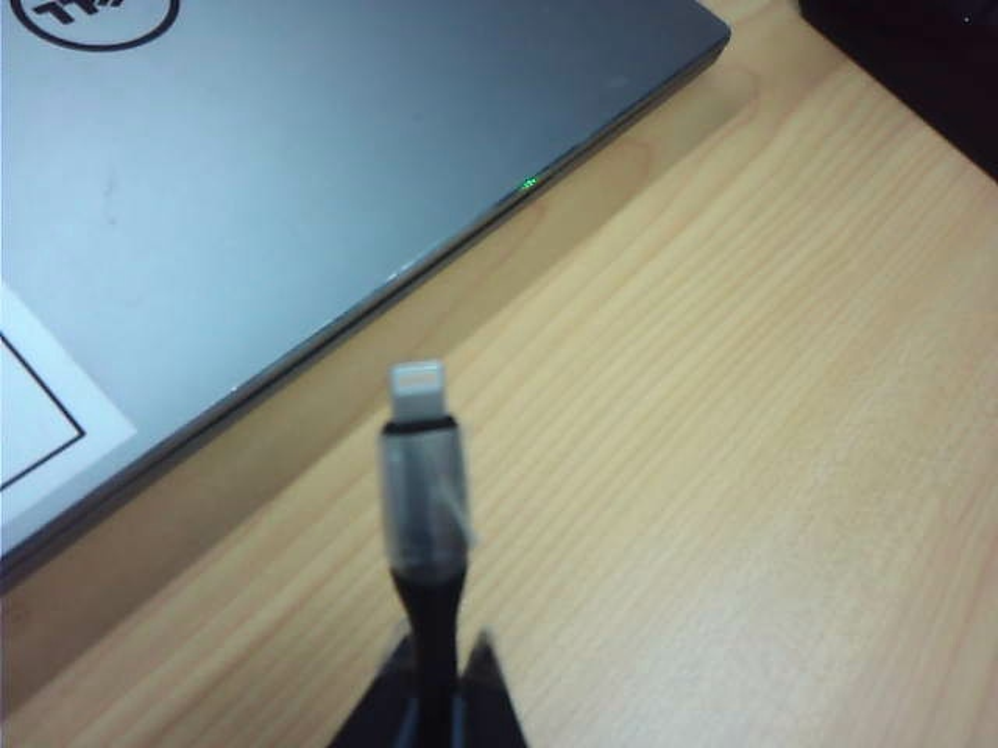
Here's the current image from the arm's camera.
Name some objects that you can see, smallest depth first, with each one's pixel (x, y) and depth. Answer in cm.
1. gray Dell laptop: [200, 200]; 16.9 cm
2. black object: [939, 56]; 27.3 cm

